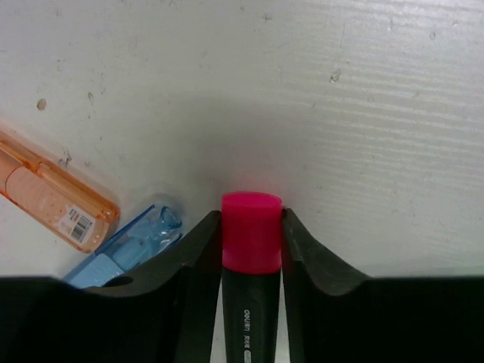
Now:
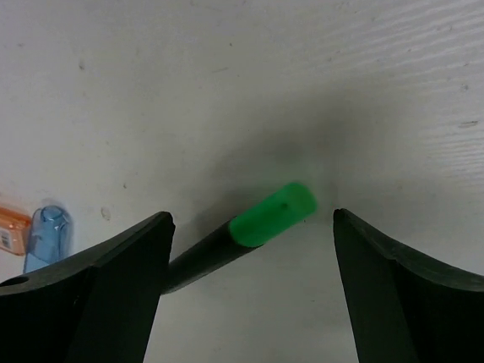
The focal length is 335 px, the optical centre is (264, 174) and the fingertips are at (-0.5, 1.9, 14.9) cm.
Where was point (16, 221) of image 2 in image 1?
[106, 209]
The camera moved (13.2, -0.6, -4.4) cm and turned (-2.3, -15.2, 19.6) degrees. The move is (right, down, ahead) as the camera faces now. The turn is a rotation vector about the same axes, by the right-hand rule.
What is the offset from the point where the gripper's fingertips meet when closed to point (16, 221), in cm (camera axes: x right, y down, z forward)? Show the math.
Match in image 1: (106, 209)
Lens distortion: small
Corrected for the turn = (106, 209) rotated by (2.3, 15.2, -19.6) degrees = (220, 226)
Parallax in x = 220 − 16 = 204 px
Pixels from centre = 220 − 264 = -44 px
Depth = (focal length × move right − pixels from centre × move ahead) ÷ parallax = (335 × 13.2 − (-44) × (-4.4)) ÷ 204 = (4422 − 193.6) ÷ 204 = 4228.4 ÷ 204 = 20.7 cm
Right of the camera ≈ -15.6 cm
Down from the camera ≈ 2.9 cm
From the fingertips = (right, down, depth) − fingertips = (-15.6, 2.9, 20.7) − (-0.5, 1.9, 14.9) = (-15.1, 1.0, 5.8) cm
Between the fingers? no
